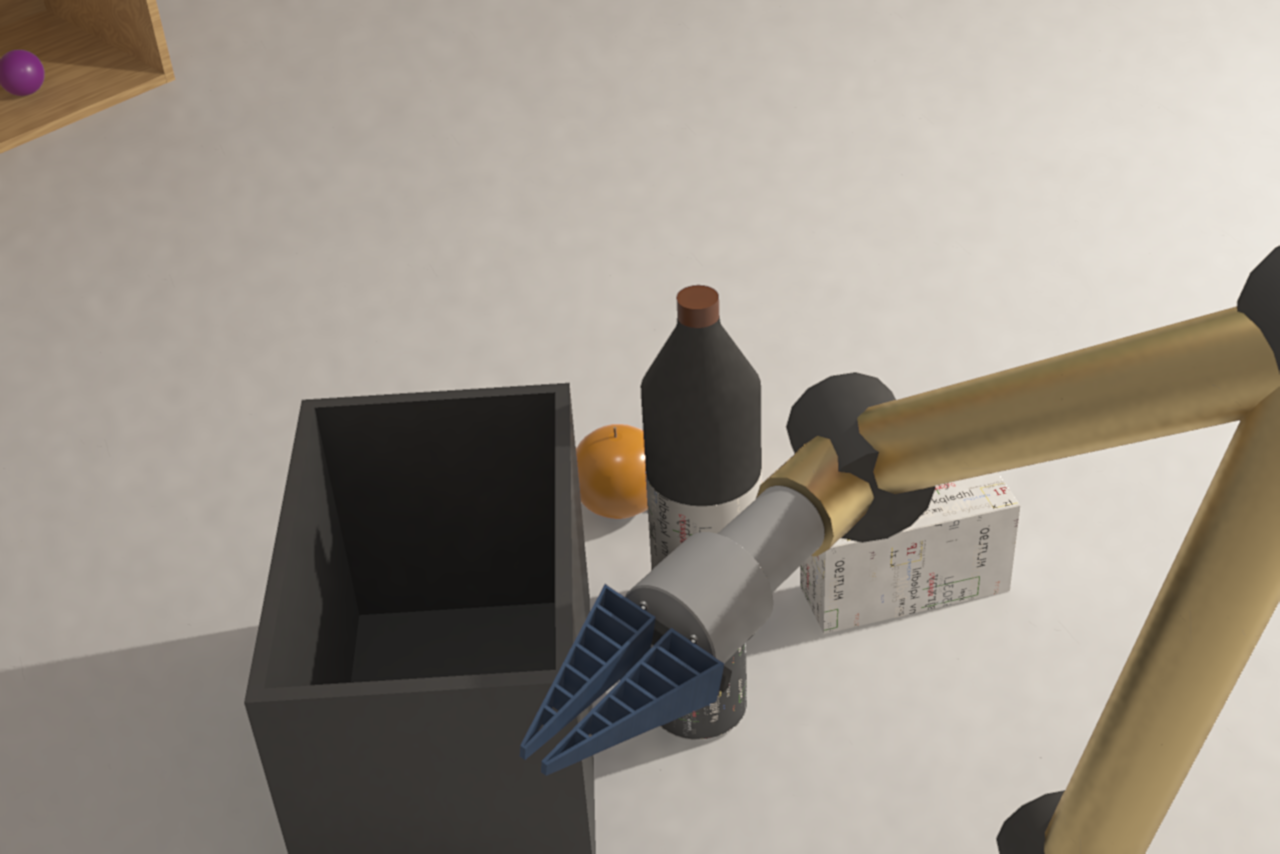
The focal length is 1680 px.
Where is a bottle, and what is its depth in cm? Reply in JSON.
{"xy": [699, 427], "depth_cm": 118.9}
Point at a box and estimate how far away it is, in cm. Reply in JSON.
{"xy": [920, 559], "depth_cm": 131.9}
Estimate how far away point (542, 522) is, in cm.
132.5
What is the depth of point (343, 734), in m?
1.041
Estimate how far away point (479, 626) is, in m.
1.364
